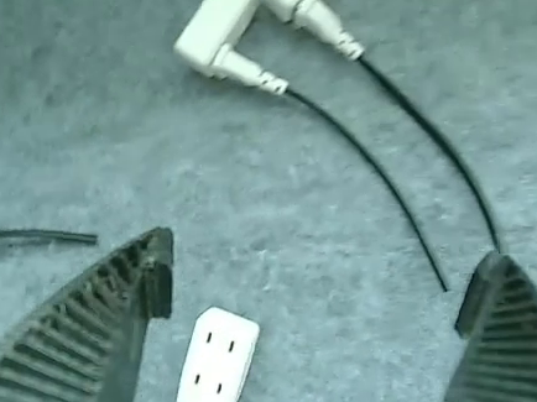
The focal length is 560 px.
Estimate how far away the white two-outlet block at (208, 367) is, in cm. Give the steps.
True size ≈ 3.1 cm
Opposite edges: (186, 361), (245, 378)
Size in pixels = √((245 − 186)² + (378 − 361)²) = 61 px
Depth = focal length × true size / size in pixels = 560 × 3.1 / 61 = 28.5 cm
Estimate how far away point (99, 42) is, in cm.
32.9
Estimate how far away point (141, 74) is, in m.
0.32
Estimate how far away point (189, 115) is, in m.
0.31
